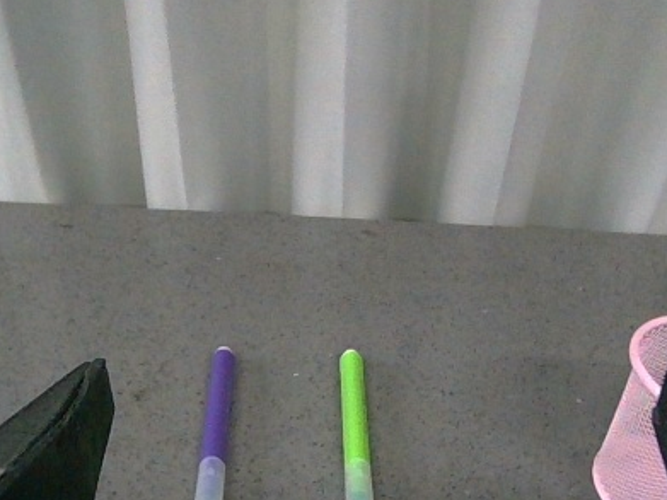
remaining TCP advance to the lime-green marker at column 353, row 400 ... 0.256 m
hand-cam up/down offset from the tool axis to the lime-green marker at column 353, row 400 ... 0.237 m down
